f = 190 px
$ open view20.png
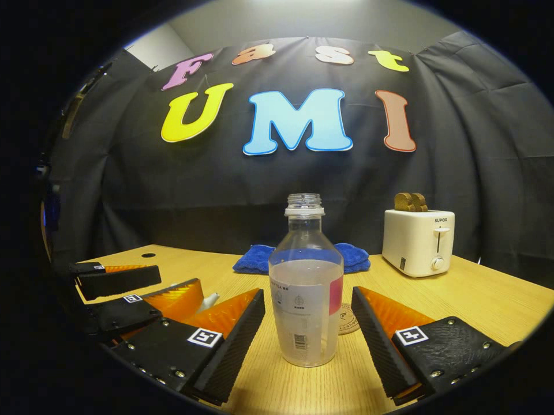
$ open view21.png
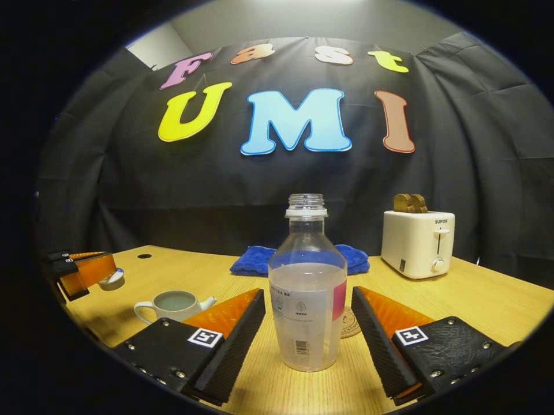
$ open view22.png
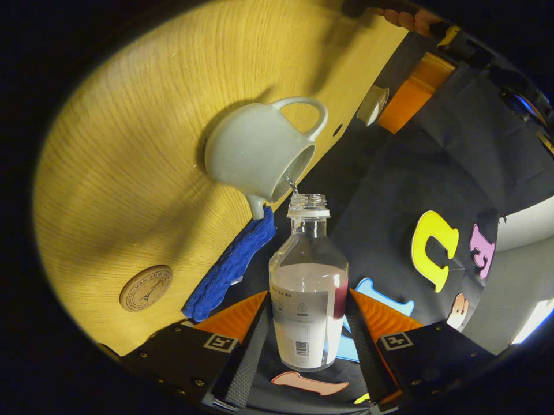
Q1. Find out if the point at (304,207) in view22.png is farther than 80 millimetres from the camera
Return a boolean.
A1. true

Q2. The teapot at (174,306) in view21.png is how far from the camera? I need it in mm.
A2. ~168 millimetres

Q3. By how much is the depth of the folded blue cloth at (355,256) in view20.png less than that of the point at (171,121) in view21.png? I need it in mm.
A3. 198 millimetres

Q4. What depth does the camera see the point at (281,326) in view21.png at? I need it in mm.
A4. ~123 millimetres

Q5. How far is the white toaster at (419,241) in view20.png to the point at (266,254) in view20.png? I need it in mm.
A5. ~410 millimetres

